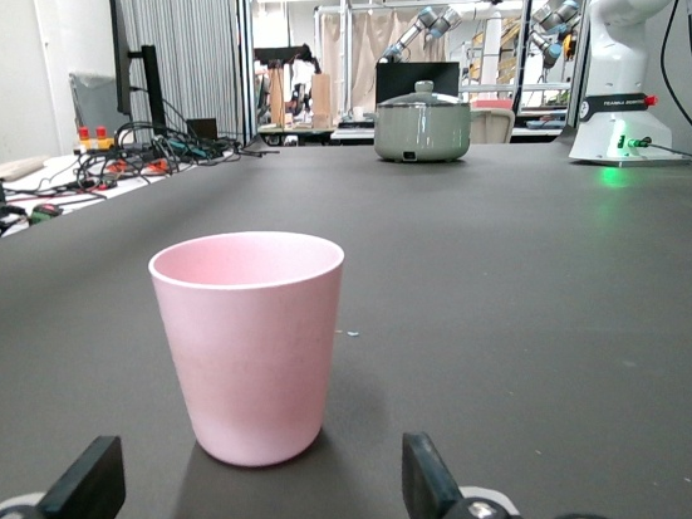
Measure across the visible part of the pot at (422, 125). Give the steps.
Actual size ≈ 23.3 cm
Edge pixels: (376, 121), (470, 121)
Apparent size = 470 - 376 = 94 px
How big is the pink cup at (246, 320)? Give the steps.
Actual size ≈ 10.1 cm
Edge pixels: (246, 233), (246, 465)
Apparent size = 465 - 233 = 232 px
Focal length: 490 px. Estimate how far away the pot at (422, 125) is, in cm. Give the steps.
Depth = focal length * actual size / apparent size = 490 * 23.3 / 94 = 121.5 cm
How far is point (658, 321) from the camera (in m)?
0.31
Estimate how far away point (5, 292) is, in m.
0.40
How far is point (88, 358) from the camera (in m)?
0.29
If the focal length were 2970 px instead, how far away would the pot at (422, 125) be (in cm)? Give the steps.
Depth = focal length * actual size / apparent size = 2970 * 23.3 / 94 = 736.2 cm
